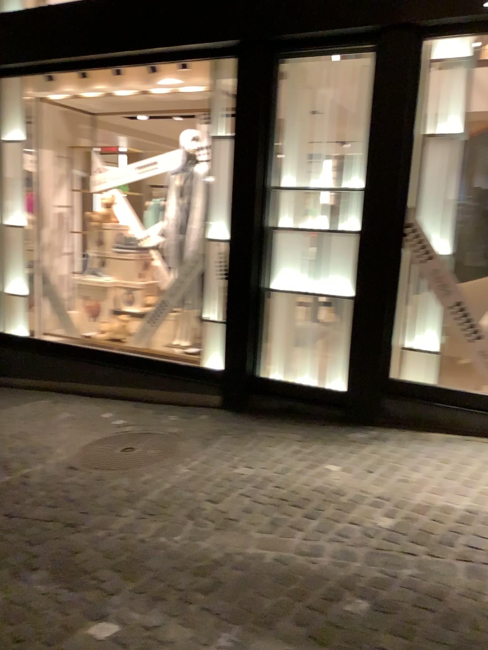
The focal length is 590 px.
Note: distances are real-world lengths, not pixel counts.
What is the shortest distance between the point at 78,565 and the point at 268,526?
88 centimetres

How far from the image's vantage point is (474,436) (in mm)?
3839

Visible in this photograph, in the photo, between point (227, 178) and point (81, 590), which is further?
point (227, 178)

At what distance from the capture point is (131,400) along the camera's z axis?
4938 mm

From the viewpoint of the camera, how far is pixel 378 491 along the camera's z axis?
3.12 m

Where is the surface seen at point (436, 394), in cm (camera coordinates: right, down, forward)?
(132, 48, 402)

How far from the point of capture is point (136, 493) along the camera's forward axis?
3226 mm

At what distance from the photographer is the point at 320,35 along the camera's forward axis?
12.6ft

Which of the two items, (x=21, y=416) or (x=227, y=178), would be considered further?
(x=21, y=416)

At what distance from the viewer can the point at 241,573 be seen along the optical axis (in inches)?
94.8

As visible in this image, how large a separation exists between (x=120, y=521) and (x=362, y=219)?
2.46 meters

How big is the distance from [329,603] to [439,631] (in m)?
0.39

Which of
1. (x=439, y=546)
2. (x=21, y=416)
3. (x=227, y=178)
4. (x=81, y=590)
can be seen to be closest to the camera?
(x=81, y=590)

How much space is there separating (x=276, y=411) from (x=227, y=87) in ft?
7.97

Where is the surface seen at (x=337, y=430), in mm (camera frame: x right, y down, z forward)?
(647, 733, 4050)

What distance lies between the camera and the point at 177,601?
2.21 m

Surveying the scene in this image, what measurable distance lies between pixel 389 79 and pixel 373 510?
2.70 meters

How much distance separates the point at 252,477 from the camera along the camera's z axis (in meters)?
3.38

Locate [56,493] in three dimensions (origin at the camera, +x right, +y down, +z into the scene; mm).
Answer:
(-1040, 941, 3262)

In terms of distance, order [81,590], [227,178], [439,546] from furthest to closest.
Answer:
[227,178]
[439,546]
[81,590]

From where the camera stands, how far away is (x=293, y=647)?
1.95 metres

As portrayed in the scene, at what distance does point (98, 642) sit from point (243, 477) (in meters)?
1.51

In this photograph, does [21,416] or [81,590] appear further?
[21,416]
